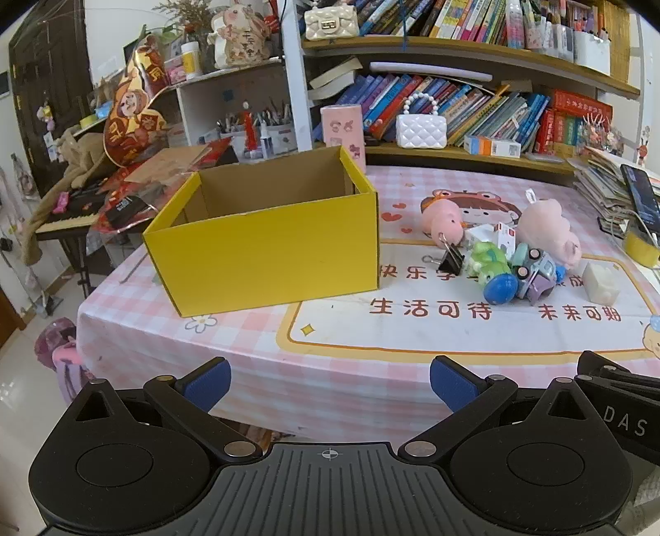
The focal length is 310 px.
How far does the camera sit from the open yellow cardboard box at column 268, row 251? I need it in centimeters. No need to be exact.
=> 30 centimeters.
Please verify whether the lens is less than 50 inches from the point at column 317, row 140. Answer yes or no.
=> Yes.
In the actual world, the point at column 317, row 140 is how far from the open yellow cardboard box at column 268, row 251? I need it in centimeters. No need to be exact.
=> 59 centimeters.
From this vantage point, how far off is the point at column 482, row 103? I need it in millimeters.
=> 616 millimeters.
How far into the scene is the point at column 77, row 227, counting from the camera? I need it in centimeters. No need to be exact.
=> 69 centimeters.
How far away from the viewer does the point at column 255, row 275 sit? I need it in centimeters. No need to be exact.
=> 32 centimeters.
